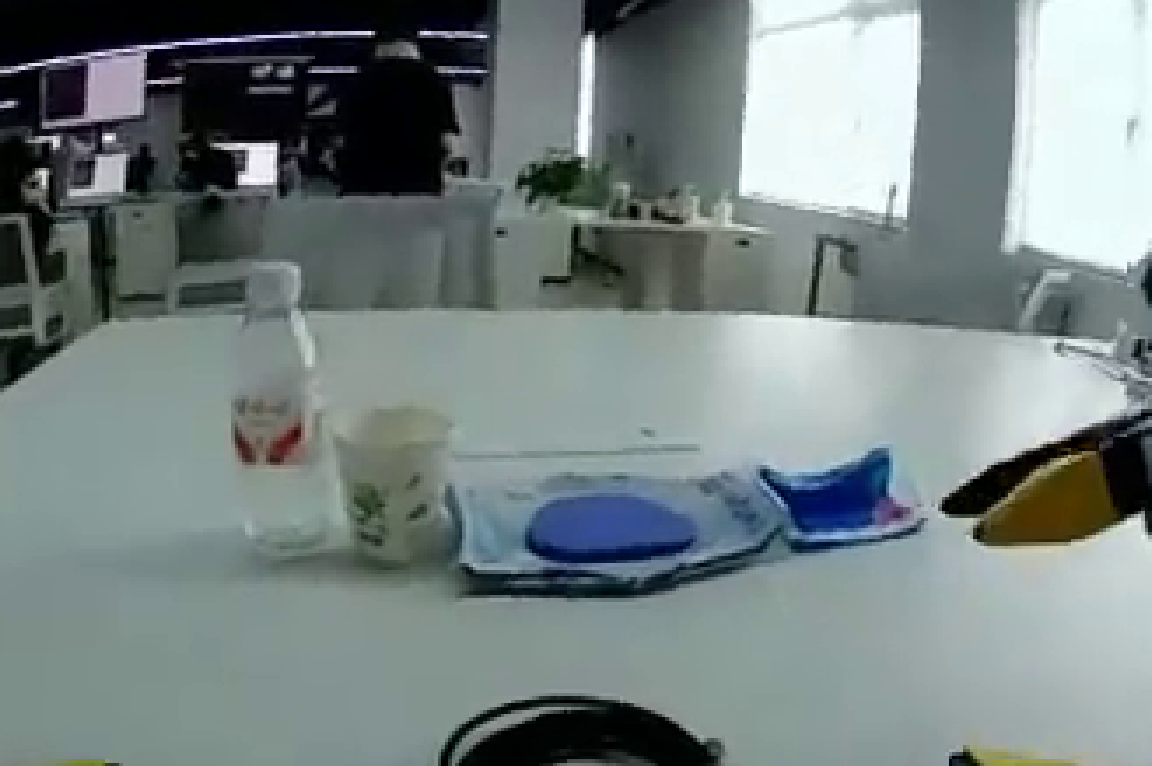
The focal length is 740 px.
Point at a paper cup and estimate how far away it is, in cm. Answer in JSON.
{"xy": [390, 452], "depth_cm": 40.2}
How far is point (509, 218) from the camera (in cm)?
336.2
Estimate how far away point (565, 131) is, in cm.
576.7
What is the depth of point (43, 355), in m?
2.41
